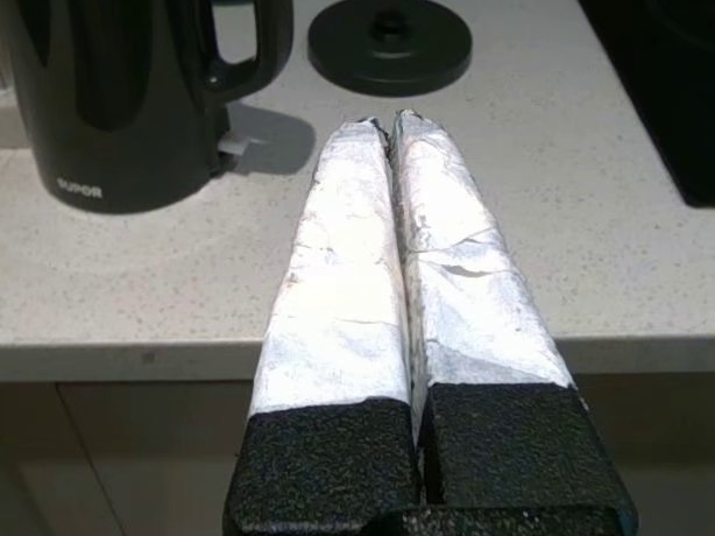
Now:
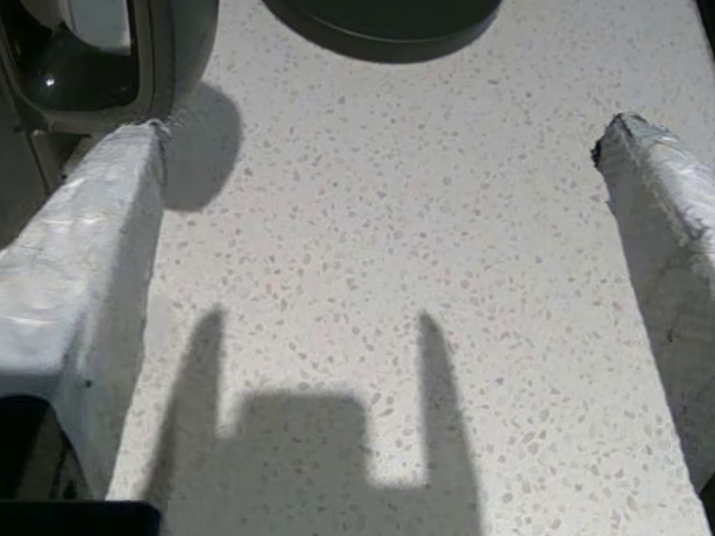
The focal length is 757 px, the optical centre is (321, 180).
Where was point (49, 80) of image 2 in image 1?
[213, 79]
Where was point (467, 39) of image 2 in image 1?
[450, 79]
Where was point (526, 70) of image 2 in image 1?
[490, 92]
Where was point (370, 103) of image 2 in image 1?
[392, 117]
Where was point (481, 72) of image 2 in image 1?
[461, 96]
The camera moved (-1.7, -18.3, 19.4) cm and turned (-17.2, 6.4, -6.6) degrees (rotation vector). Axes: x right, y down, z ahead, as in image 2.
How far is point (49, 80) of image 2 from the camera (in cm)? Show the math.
In image 1: (213, 79)
Lens distortion: small
Without the rotation = (213, 79) rotated by (17.2, -6.4, 6.6) degrees = (138, -194)
Shift in y = -194 - 80 = -274 px
Pixels from centre = -194 - 180 = -374 px
Depth = (focal length × move down - pixels from centre × move ahead) / shift = (757 × (-18.3) - (-374) × 19.4) / (-274) = (-13853.1 - (-7255.6)) / (-274) = -6597.5 / (-274) = 24.1 cm
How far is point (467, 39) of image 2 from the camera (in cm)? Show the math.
In image 1: (450, 79)
Lens distortion: small
Without the rotation = (450, 79) rotated by (17.2, -6.4, 6.6) degrees = (397, -154)
Shift in y = -154 - 39 = -193 px
Pixels from centre = -154 - 180 = -334 px
Depth = (focal length × move down - pixels from centre × move ahead) / shift = (757 × (-18.3) - (-334) × 19.4) / (-193) = (-13853.1 - (-6479.6)) / (-193) = -7373.5 / (-193) = 38.2 cm
